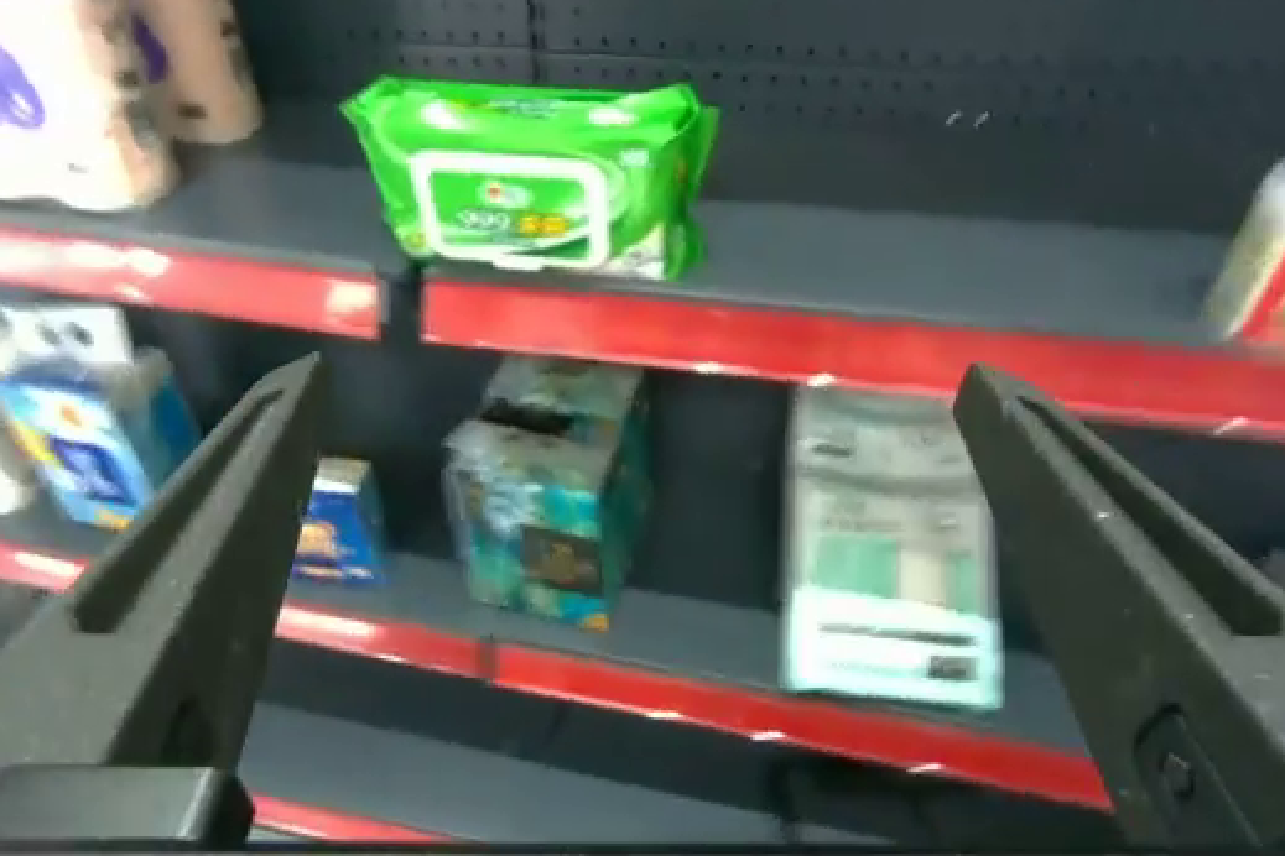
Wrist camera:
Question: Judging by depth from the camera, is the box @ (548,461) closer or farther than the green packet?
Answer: farther

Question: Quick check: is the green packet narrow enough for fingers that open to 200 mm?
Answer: yes

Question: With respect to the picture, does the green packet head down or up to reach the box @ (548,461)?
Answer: down

